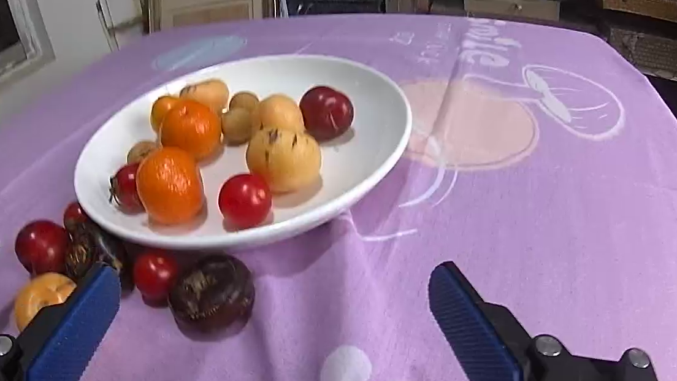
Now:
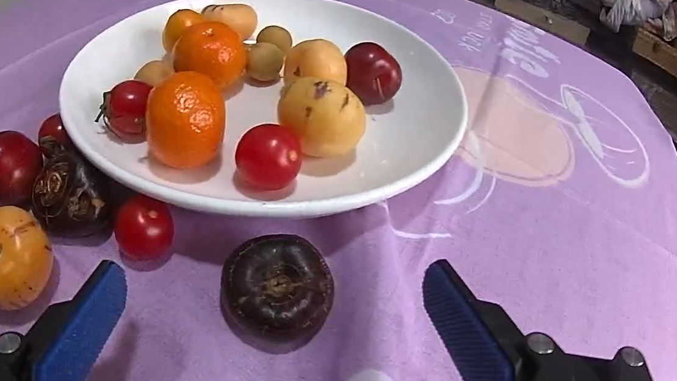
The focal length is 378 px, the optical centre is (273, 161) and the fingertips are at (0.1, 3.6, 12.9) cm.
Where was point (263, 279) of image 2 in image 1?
[251, 292]
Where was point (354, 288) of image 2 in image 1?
[326, 286]
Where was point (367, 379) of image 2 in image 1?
[342, 354]
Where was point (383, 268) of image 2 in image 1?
[348, 266]
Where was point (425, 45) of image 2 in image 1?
[373, 73]
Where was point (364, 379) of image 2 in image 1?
[340, 354]
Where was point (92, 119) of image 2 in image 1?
[106, 200]
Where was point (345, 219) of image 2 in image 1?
[316, 236]
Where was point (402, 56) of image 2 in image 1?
[351, 89]
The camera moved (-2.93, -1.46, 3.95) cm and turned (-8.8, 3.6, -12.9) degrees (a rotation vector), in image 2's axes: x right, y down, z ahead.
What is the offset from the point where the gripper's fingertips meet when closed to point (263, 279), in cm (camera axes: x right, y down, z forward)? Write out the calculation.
Match in image 1: (251, 292)
Lens distortion: small
With the camera's turn undone = (251, 292) rotated by (8.8, -3.6, 12.9) degrees = (207, 221)
Disparity in y = 221 − 279 = -58 px
Pixels from centre = 221 − 161 = 60 px
Depth = (focal length × move down − pixels from centre × move ahead) / disparity = (378 × (-1.46) − 60 × 3.95) / (-58) = (-551.88 − 237) / (-58) = -788.88 / (-58) = 13.6 cm
Right of the camera ≈ -0.4 cm
Down from the camera ≈ 4.4 cm
From the fingertips = (right, down, depth) − fingertips = (-0.4, 4.4, 13.6) − (0.1, 3.6, 12.9) = (-0.5, 0.8, 0.7) cm
Would the fingertips close on that exact spot? yes
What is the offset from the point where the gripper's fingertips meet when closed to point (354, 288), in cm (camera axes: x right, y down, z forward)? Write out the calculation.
Match in image 1: (326, 286)
Lens distortion: small
With the camera's turn undone = (326, 286) rotated by (8.8, -3.6, 12.9) degrees = (279, 230)
Disparity in x = 279 − 354 = -75 px
Pixels from centre = 279 − 273 = 6 px
Depth = (focal length × move right − pixels from centre × move ahead) / disparity = (378 × (-2.93) − 6 × 3.95) / (-75) = (-1107.54 − 23.7) / (-75) = -1131.24 / (-75) = 15.1 cm
Right of the camera ≈ 3.4 cm
Down from the camera ≈ 5.4 cm
From the fingertips = (right, down, depth) − fingertips = (3.4, 5.4, 15.1) − (0.1, 3.6, 12.9) = (3.3, 1.8, 2.2) cm
Would the fingertips close on that exact spot? no
